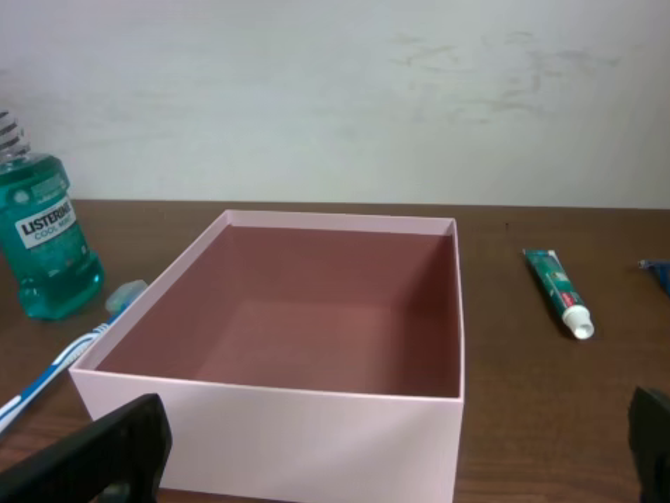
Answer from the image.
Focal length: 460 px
[request] From the camera's view, if a tape measure were pulled out from the mouthwash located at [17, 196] to reach the gripper, which way would it extend, left or right?
[A] left
[B] right
[reply] [B] right
[request] Would moving the gripper leftward in the image take it from the mouthwash toward the toothpaste tube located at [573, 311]?
[A] yes
[B] no
[reply] [B] no
[request] On a centred gripper, which side is a bumper pad against the toothpaste tube least needed, left or right?
[A] right
[B] left
[reply] [B] left
[request] Ranked by vertical place in the image, with rank 1 nearest the top edge, which of the toothpaste tube or the mouthwash has the higher-numbered rank?
[A] the toothpaste tube
[B] the mouthwash
[reply] [A] the toothpaste tube
